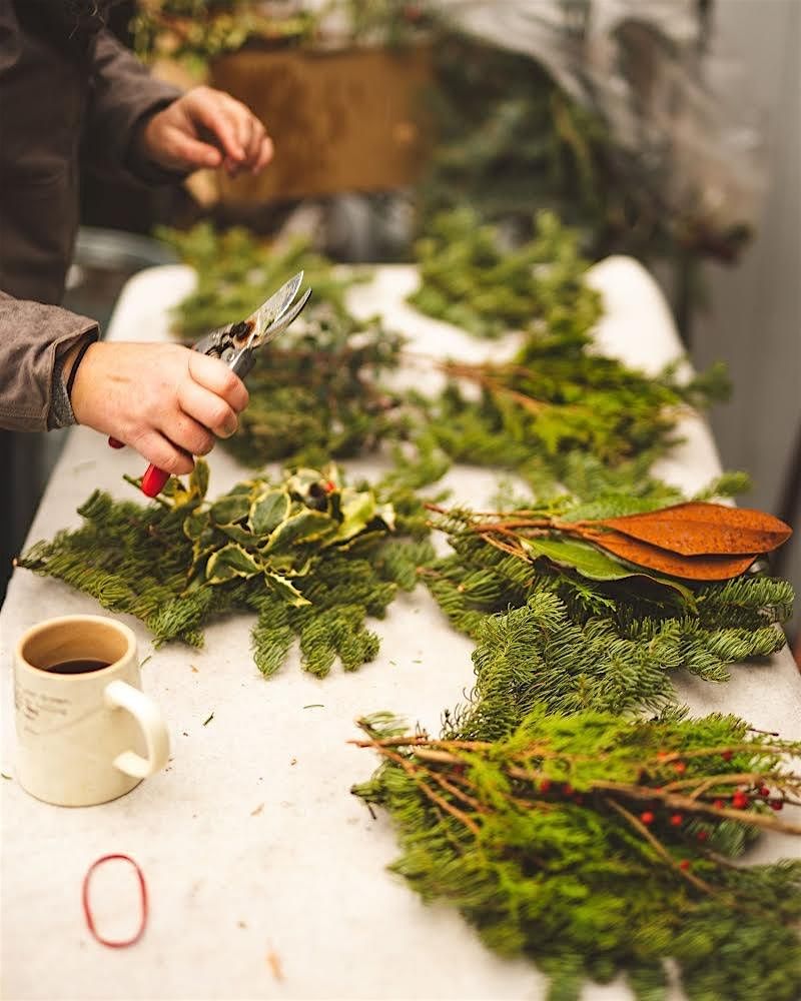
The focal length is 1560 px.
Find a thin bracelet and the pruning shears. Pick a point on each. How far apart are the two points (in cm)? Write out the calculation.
Thin bracelet: at (76, 364), depth ≈ 112.3 cm
Pruning shears: at (238, 349), depth ≈ 114.2 cm
Offset across the image ≈ 11.5 cm
Depth offset = 114.2 − 112.3 = 1.9 cm
Total distance = √(offset across the image² + depth offset²) = √(11.5² + 1.9²) = 11.7 cm
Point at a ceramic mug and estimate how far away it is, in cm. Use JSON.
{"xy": [84, 712], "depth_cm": 101.0}
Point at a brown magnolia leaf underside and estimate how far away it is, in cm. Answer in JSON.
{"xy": [704, 531], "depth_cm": 120.5}
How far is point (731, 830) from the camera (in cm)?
100.6
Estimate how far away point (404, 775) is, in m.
1.040
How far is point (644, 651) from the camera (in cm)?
113.2
